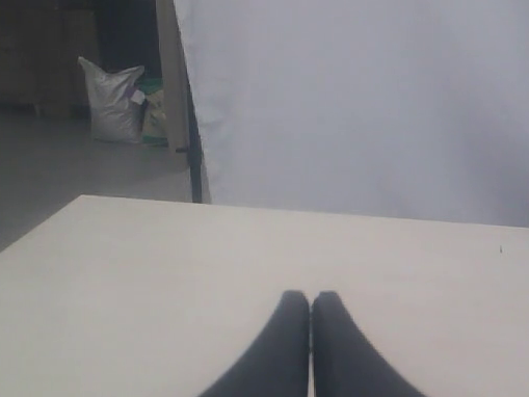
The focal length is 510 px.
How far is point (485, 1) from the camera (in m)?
0.762
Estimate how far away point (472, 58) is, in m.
0.793
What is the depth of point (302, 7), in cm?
78.7
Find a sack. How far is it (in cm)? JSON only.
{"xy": [114, 97], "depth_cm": 292.2}
